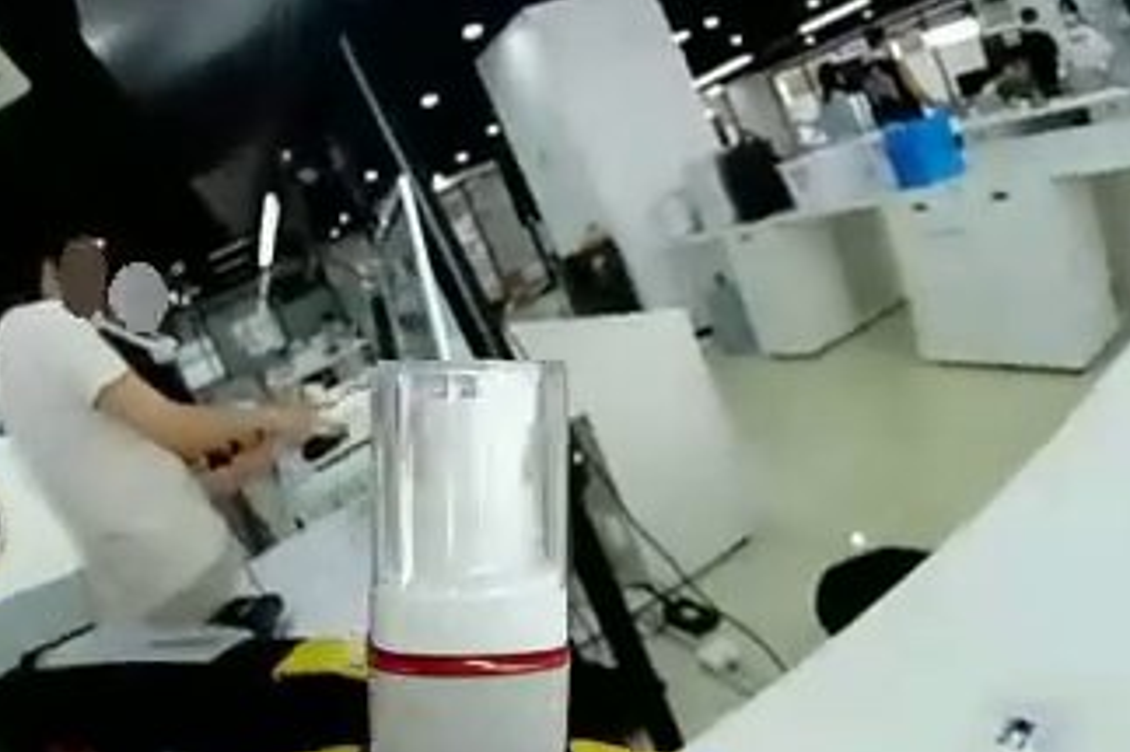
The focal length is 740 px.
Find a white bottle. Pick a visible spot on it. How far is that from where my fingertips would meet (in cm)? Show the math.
Where the fingertips would meet: at (529, 729), depth: about 12.8 cm
White bottle: at (474, 599), depth: about 9.1 cm
Forward = object depth - fingertip depth = 9.1 - 12.8 = -3.7 cm
Right of the fingertips: about -1.0 cm
Down from the fingertips: about -3.4 cm
Distance = sqrt(forward^2 + right^2 + down^2) = sqrt((-3.7)^2 + (-1.0)^2 + (-3.4)^2) = 5.1 cm
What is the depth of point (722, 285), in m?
4.01
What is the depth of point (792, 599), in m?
1.78
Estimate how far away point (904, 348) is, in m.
3.00
